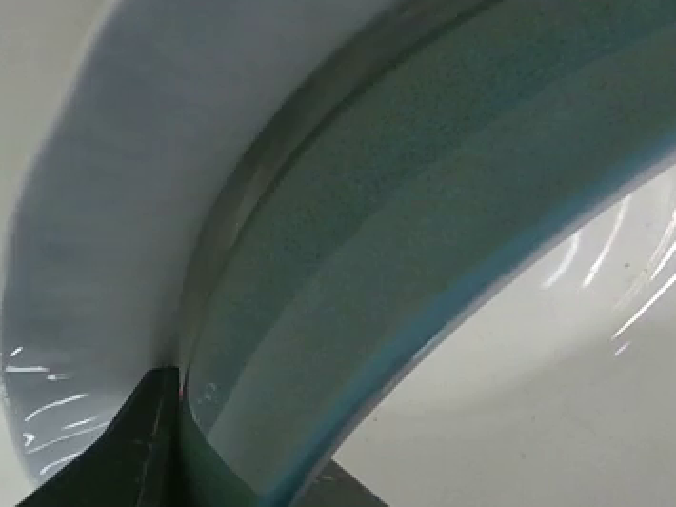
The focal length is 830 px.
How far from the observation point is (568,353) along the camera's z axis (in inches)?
7.72

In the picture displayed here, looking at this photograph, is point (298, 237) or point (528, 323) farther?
point (528, 323)

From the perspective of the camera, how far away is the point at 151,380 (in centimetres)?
13.5

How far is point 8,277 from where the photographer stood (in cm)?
12.0

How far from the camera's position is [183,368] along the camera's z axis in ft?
0.44

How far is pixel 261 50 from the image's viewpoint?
122mm

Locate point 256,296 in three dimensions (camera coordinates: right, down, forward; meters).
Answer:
(-0.011, 0.005, 0.103)

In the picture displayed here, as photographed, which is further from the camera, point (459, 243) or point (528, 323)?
point (528, 323)

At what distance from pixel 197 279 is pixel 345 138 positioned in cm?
3.9

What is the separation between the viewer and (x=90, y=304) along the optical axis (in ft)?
0.42

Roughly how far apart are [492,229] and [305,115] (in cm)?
4.9

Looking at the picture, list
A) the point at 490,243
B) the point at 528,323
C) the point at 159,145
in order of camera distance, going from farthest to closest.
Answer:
the point at 528,323 > the point at 159,145 > the point at 490,243

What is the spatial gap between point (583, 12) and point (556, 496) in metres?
0.12

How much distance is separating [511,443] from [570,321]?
0.100 ft

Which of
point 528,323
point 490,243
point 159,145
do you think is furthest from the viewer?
point 528,323

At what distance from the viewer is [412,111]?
0.10 m

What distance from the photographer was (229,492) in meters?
0.09

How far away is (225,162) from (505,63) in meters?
0.05

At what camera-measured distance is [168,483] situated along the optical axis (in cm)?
9.9

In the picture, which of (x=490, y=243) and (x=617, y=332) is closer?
(x=490, y=243)

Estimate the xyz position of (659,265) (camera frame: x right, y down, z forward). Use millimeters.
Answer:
(68, 3, 190)

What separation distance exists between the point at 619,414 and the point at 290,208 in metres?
0.12

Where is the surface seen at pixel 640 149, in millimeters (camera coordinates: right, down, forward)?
(28, -10, 82)
